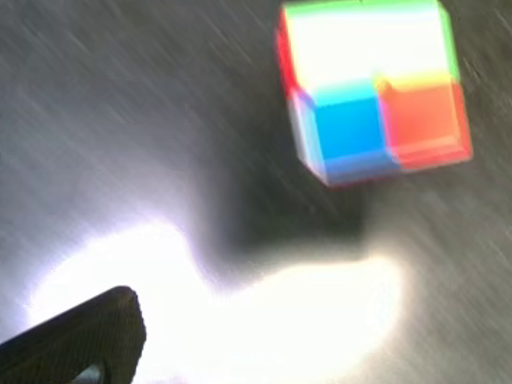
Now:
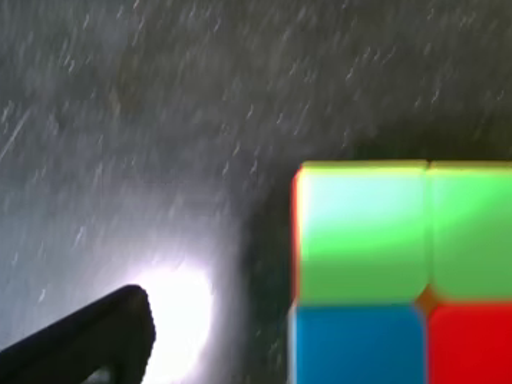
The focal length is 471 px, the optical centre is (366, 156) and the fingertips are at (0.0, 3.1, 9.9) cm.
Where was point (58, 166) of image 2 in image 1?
[88, 71]
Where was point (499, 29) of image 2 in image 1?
out of view
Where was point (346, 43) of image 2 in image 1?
out of view
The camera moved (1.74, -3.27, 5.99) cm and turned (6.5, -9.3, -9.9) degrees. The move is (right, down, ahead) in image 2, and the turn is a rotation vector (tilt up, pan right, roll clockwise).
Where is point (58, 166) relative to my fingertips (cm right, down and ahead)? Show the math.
Same point in image 1: (88, 71)
Lens distortion: small
Without the rotation = (88, 71) rotated by (-6.5, 9.3, 9.9) degrees = (199, 93)
Shift in x = 199 − 58 = 141 px
Pixels from centre = 199 − 366 = -167 px
Depth = (focal length × move right − pixels from centre × move ahead) ÷ shift = (471 × 1.74 − (-167) × 5.99) ÷ 141 = (819.54 − (-1000.33)) ÷ 141 = 1819.87 ÷ 141 = 12.9 cm
Right of the camera = (x − centre x) × depth ÷ focal length = (58 − 366) × 12.9 ÷ 471 = -8.4 cm
Down from the camera = (y − centre y) × depth ÷ focal length = (166 − 156) × 12.9 ÷ 471 = 0.3 cm
Offset = (right, down, depth) − fingertips = (-8.4, 0.3, 12.9) − (0.0, 3.1, 9.9) = (-8.4, -2.8, 3.0) cm
Between the fingers? no
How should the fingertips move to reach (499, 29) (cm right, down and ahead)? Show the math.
Same point in image 1: out of view, so can't triangulate
Depth ≈ 14.3 cm
Right of the camera = (x − centre x) × depth ÷ focal length = (499 − 366) × 14.3 ÷ 471 = 4.0 cm
Down from the camera = (y − centre y) × depth ÷ focal length = (29 − 156) × 14.3 ÷ 471 = -3.9 cm
Offset = (right, down, depth) − fingertips = (4.0, -3.9, 14.3) − (0.0, 3.1, 9.9) = (4.0, -7.0, 4.4) cm
Between the fingers? no
